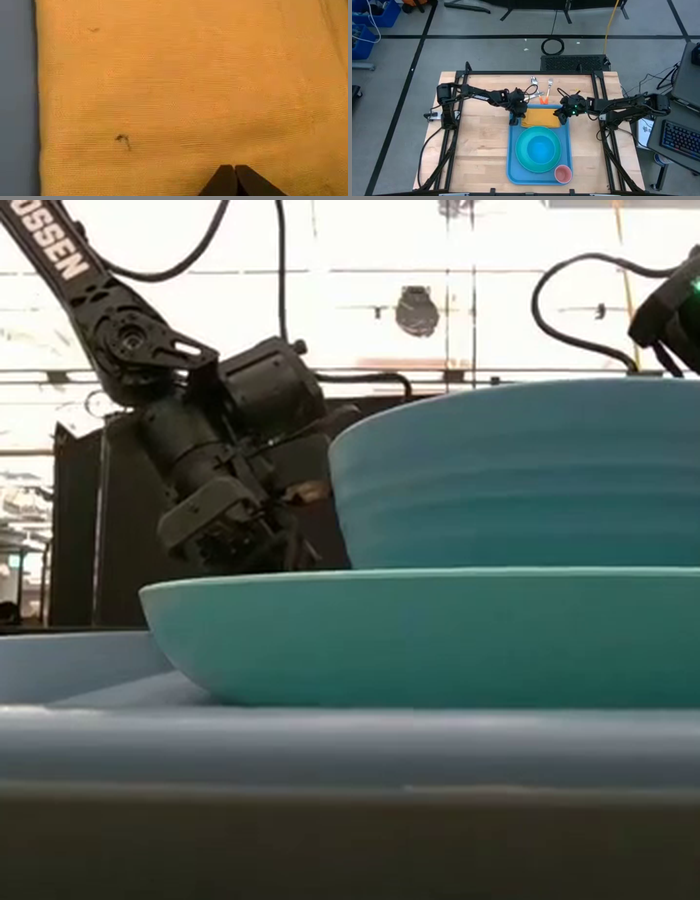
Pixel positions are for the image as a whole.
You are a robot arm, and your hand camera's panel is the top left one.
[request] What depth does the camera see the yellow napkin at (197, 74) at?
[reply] That's 11 cm.
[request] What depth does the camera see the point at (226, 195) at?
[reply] That's 8 cm.
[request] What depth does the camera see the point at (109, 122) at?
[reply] That's 11 cm.
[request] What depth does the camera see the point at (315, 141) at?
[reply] That's 10 cm.
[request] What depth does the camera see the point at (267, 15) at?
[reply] That's 12 cm.
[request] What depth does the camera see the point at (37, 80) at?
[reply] That's 12 cm.
